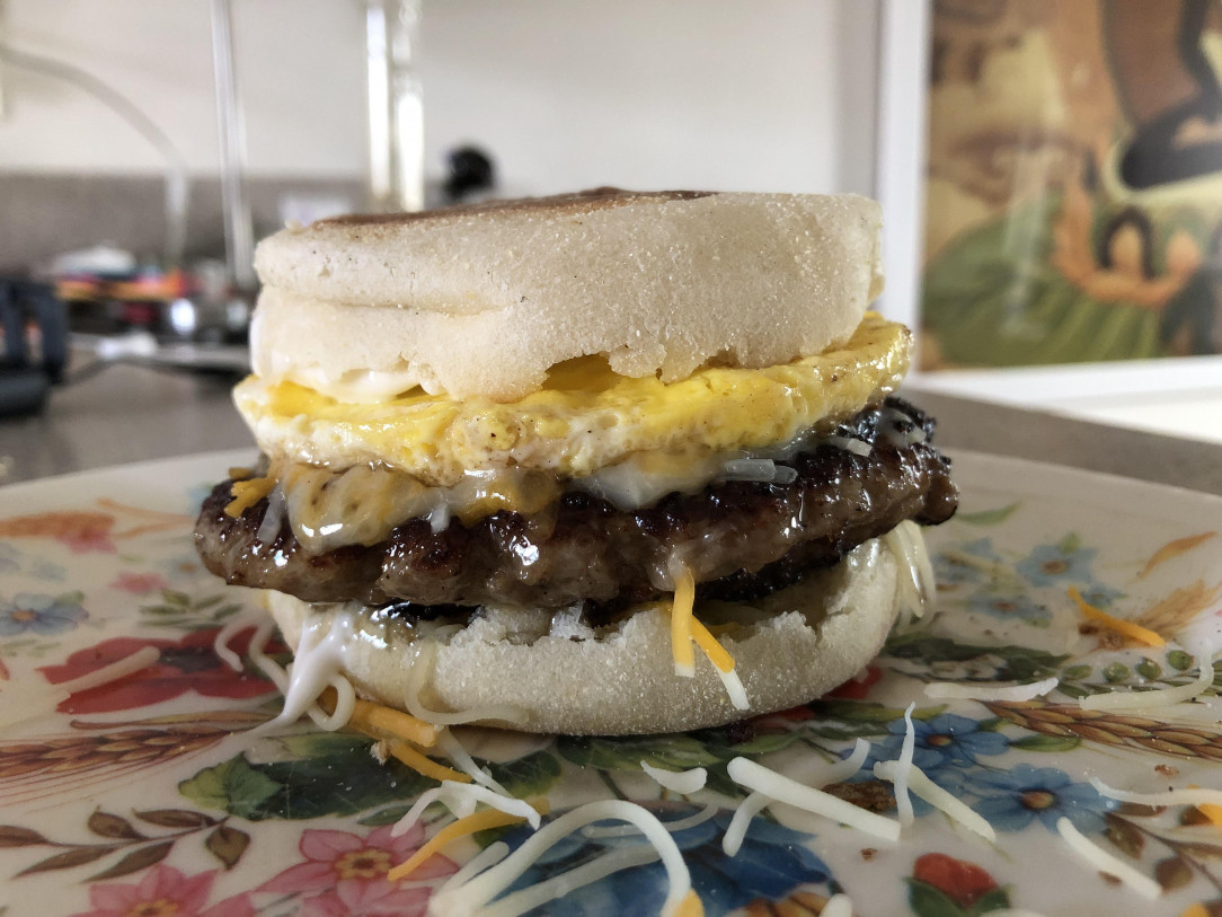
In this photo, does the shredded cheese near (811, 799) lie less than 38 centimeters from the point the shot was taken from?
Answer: Yes.
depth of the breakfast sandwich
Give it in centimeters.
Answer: 17.1 centimeters.
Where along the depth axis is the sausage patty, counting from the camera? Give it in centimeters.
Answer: 17.5 centimeters.
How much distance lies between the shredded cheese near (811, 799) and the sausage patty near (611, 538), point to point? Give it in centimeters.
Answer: 4.2 centimeters.
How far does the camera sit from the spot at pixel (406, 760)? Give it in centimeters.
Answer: 17.7 centimeters.
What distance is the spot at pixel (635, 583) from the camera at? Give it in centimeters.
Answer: 17.8 centimeters.
